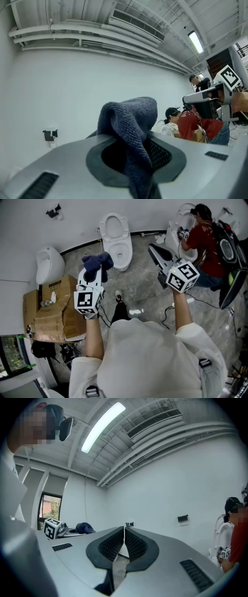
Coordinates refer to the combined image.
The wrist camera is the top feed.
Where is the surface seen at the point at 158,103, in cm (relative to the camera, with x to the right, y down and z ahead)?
(84.6, 11.0, 178.5)

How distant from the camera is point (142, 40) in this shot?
1.326 meters

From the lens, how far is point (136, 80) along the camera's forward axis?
169.7 cm

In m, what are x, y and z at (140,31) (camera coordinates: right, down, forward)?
(0.287, -1.318, 1.153)

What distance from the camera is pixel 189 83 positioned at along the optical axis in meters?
3.425

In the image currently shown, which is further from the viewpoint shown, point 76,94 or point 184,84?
point 184,84

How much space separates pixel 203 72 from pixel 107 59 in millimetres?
5465

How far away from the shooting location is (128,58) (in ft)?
5.412

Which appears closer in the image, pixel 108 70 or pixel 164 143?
pixel 164 143

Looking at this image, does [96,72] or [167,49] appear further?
[167,49]

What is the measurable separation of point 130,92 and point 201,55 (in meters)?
3.417

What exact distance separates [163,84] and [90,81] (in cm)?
200.6

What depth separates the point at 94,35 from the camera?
1157 mm

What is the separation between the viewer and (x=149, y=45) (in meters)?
1.455

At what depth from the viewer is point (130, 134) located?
0.065m

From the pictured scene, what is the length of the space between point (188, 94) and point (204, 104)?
12.763ft

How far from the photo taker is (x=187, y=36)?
4.348 feet

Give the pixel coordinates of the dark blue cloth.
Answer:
(133, 118)
